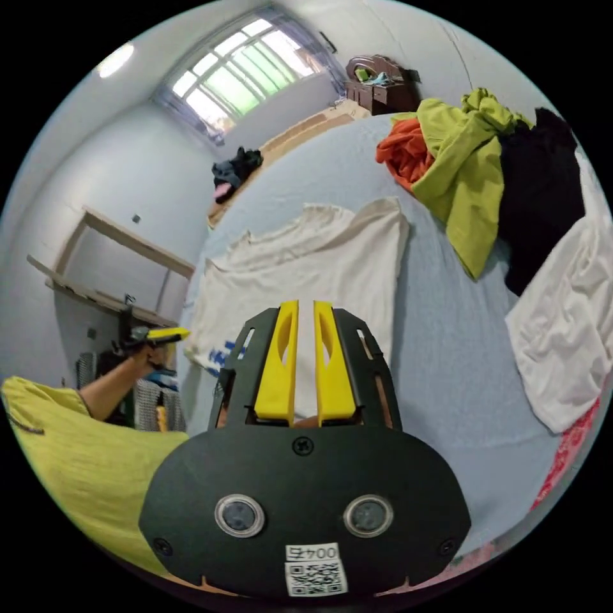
Comparing how far the surface at <290, 160> and the surface at <330, 163> are from the camera, the farther is the surface at <290, 160>.
Seen from the camera, the surface at <237, 186> lies at a depth of 1484 mm.
The surface at <393, 163> appears at a camera distance of 266 mm.
